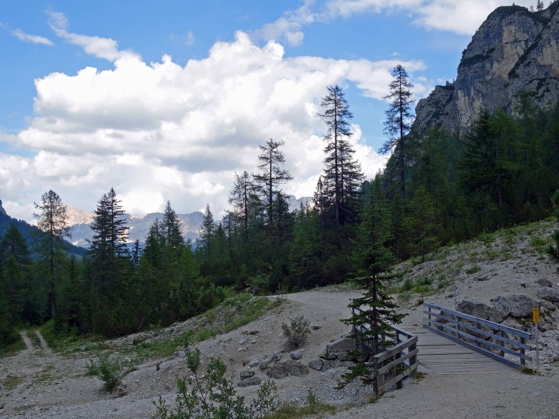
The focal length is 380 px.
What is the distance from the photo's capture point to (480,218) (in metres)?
30.0

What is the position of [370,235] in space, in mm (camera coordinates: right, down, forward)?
(2368, 678, 9930)

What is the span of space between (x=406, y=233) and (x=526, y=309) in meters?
15.5

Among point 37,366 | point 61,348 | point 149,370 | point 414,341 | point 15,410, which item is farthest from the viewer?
point 61,348

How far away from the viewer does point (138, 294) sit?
31.2m

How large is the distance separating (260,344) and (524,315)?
10524mm

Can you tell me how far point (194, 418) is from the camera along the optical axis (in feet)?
25.9

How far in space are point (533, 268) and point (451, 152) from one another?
223ft

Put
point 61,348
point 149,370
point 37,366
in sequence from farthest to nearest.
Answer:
point 61,348
point 37,366
point 149,370

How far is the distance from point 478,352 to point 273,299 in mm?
13520

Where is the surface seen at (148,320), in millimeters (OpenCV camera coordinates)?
(-9428, 8015, 27516)

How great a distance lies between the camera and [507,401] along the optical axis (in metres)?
7.89

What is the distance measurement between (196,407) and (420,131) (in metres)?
41.2

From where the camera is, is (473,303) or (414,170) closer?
(473,303)

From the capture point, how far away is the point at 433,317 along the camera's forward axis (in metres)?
16.5

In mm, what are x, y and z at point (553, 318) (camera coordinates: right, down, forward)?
(9809, 3918, 13656)

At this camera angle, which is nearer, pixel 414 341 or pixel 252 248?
pixel 414 341

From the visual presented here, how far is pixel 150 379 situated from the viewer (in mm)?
15578

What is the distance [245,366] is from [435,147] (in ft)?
139

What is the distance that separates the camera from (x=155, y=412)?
36.9ft

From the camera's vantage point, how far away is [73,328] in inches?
1236

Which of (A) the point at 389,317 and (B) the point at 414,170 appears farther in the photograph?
(B) the point at 414,170

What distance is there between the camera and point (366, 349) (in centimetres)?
1291
